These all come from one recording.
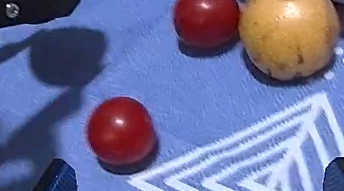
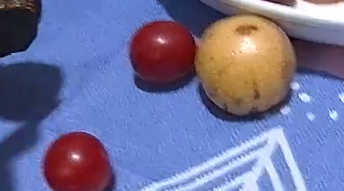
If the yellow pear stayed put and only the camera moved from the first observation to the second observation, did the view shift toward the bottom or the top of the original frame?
the top
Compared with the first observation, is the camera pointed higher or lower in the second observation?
higher
